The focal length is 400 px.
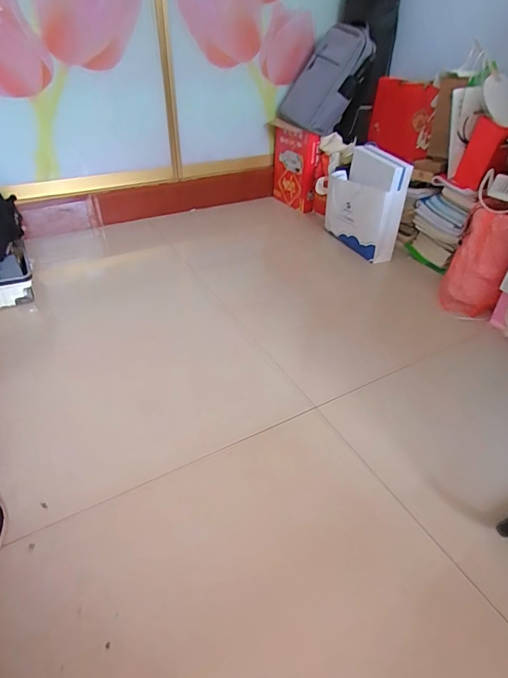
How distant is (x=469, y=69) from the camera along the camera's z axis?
50.84 inches

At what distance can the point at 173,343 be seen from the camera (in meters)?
1.45

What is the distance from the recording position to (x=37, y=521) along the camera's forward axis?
740mm

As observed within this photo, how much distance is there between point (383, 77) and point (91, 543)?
1.90 metres

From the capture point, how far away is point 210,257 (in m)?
1.75

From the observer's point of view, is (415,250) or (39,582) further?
(415,250)

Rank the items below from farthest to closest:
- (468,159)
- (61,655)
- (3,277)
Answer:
(468,159), (3,277), (61,655)

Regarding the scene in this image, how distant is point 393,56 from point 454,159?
25.41 inches

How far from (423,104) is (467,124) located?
0.30m

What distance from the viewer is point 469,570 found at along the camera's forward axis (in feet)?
2.28

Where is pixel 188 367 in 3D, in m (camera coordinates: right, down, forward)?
(-0.233, 0.101, 1.441)

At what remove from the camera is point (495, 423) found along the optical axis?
1037mm

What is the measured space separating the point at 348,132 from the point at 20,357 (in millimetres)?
1494

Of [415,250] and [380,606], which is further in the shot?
[415,250]

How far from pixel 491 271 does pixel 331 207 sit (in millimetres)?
639

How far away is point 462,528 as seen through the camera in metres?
0.76

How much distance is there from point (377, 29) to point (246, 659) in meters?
2.05

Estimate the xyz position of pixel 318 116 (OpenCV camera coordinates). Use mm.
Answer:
(255, -882, 1593)

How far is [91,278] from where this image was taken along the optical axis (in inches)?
62.80

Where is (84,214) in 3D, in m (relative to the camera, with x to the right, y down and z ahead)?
(-0.596, -0.436, 1.410)

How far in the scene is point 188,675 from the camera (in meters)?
0.59

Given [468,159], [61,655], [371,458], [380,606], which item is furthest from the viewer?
[468,159]

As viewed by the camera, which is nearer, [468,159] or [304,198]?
[468,159]
